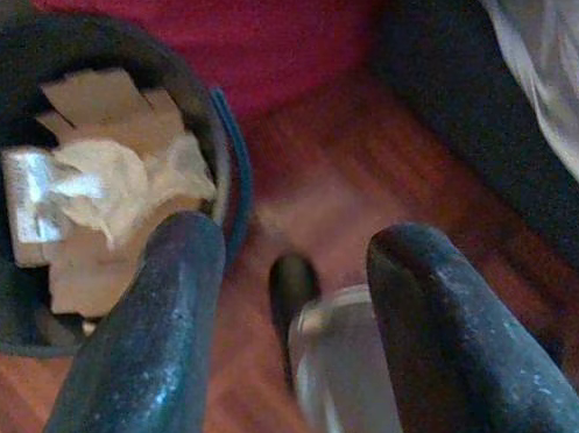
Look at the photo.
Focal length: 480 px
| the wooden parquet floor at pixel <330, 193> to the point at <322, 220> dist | 4.1 cm |
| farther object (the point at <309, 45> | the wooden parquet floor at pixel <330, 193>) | The wooden parquet floor at pixel <330, 193> |
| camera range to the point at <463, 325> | 6.7 cm |
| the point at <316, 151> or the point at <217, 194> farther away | The point at <316, 151> |
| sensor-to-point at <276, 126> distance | 68.7 cm |
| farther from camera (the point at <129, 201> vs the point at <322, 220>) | The point at <322, 220> |
